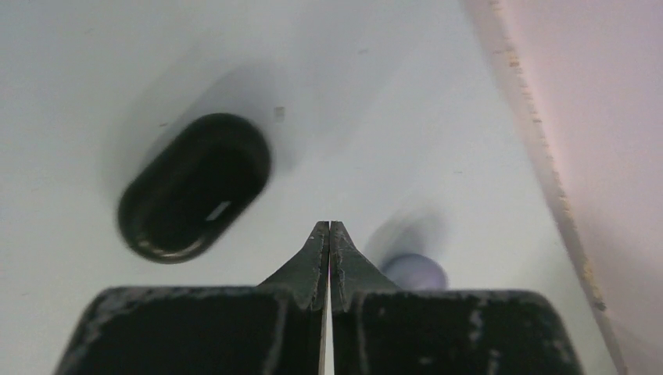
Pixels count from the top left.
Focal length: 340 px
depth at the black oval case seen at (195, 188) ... 12.8 centimetres
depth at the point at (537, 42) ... 20.2 centimetres
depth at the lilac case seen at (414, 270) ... 19.5 centimetres
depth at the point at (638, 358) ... 46.5 centimetres
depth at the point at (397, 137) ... 18.4 centimetres
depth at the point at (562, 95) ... 21.9 centimetres
